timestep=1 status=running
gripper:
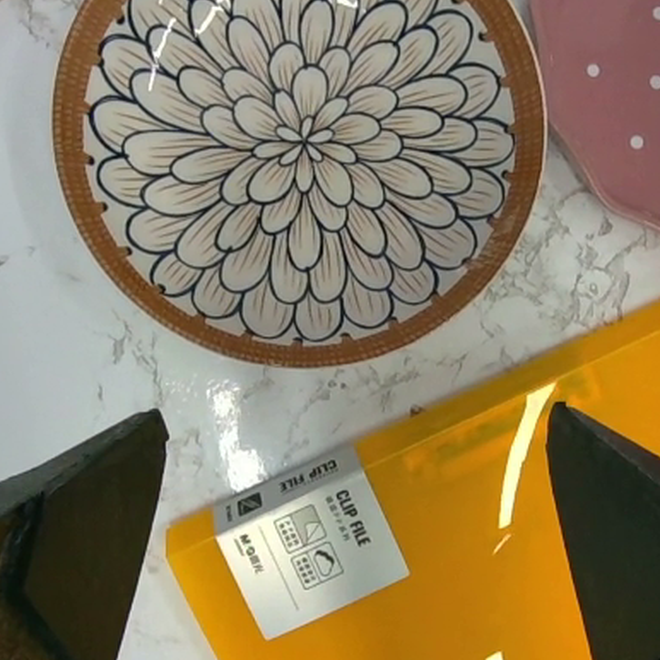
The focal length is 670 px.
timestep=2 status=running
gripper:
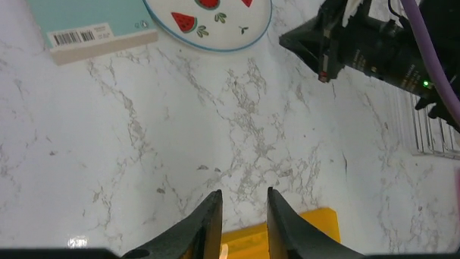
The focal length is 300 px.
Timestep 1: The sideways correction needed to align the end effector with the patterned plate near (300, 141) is 1 inch to the left.
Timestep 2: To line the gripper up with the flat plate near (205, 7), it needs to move 2 inches to the left.
